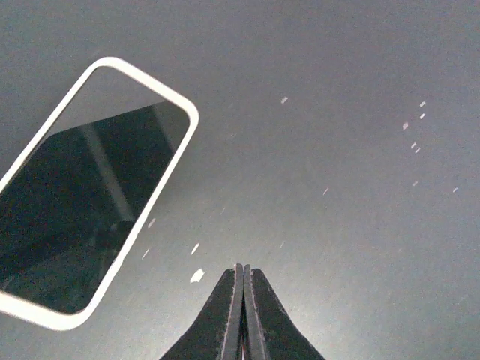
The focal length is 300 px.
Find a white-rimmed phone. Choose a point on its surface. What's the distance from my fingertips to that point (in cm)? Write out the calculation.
Where the fingertips would meet: pixel (242, 284), depth ≈ 9.6 cm
White-rimmed phone: pixel (80, 190), depth ≈ 17.1 cm
Forward = object depth - fingertip depth = 17.1 - 9.6 = 7.5 cm
Right of the fingertips ≈ -9.4 cm
Down from the fingertips ≈ -2.8 cm
Total distance = sqrt(forward^2 + right^2 + down^2) = sqrt(7.5^2 + (-9.4)^2 + (-2.8)^2) = 12.3 cm
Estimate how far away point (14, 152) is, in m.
0.17
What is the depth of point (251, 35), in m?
0.24
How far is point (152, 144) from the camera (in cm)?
19.2
